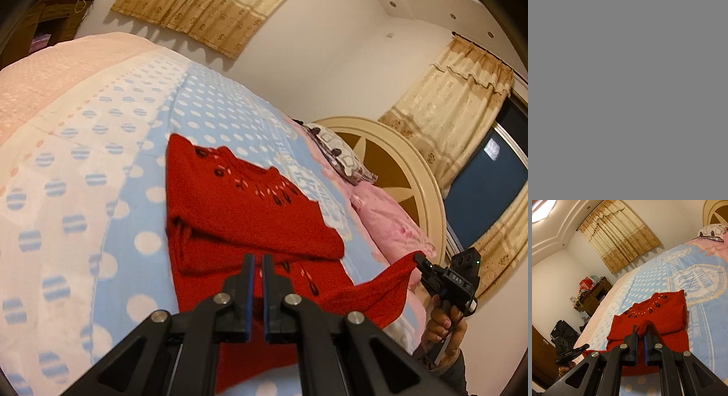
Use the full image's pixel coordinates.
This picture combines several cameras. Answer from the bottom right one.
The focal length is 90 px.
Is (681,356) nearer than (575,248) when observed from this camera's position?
Yes

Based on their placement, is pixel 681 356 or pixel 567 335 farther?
pixel 567 335

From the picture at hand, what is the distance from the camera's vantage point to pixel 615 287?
1311 millimetres

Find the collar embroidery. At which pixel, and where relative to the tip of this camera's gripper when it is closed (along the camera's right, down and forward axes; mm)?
(643,311), offset (51, 23, 325)

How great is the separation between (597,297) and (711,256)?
249.4 centimetres

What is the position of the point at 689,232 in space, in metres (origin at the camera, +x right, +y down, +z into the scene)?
(1.248, -1.494, 1.343)

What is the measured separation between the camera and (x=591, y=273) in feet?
9.31

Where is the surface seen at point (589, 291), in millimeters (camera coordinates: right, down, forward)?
(-1039, -188, 2201)

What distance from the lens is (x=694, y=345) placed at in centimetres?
16.7

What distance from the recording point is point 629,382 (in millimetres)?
196

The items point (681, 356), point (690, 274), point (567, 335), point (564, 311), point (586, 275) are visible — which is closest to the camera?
point (681, 356)

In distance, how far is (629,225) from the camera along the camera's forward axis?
5.441ft

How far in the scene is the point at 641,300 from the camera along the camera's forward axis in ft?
1.81

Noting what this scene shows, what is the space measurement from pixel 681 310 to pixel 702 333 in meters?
0.10

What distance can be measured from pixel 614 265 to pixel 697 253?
2.16 m

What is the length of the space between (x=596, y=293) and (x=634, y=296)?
1.85 metres

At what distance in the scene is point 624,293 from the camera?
33.09 inches

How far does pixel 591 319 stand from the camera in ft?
3.19
